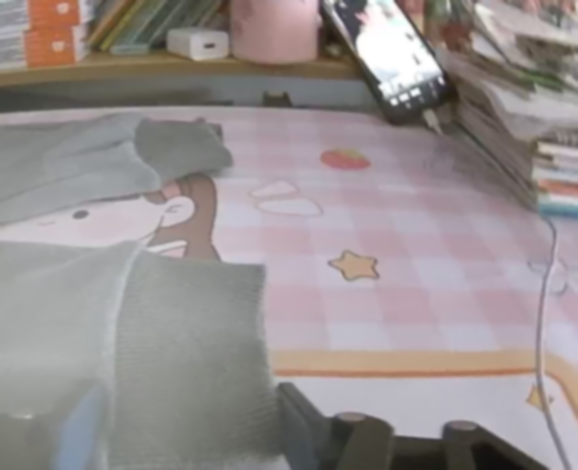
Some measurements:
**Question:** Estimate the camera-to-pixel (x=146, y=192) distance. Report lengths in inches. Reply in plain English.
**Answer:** From the viewpoint of this photo, pixel (x=146, y=192) is 11.8 inches away.

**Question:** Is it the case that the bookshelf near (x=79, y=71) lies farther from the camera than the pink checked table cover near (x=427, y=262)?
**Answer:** yes

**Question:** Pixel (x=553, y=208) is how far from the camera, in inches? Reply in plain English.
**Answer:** Pixel (x=553, y=208) appears at a camera distance of 12.7 inches.

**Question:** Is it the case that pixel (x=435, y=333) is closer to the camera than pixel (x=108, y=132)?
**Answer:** yes

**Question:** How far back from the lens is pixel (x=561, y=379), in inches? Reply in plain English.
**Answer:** Pixel (x=561, y=379) sits 7.5 inches from the camera.

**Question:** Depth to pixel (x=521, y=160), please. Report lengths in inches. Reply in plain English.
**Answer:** The camera sees pixel (x=521, y=160) at a depth of 13.1 inches.

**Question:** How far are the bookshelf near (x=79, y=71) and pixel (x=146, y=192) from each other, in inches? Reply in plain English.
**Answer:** Pixel (x=146, y=192) lies at a distance from the bookshelf near (x=79, y=71) of about 9.4 inches.

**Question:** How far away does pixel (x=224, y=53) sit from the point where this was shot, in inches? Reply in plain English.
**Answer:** The camera sees pixel (x=224, y=53) at a depth of 18.7 inches.

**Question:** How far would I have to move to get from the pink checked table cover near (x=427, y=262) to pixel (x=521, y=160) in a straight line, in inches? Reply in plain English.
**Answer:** As the crow flies, the pink checked table cover near (x=427, y=262) to pixel (x=521, y=160) is 5.4 inches.

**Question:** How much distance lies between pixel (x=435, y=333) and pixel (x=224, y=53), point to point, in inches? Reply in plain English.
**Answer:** Pixel (x=435, y=333) and pixel (x=224, y=53) are 14.3 inches apart.

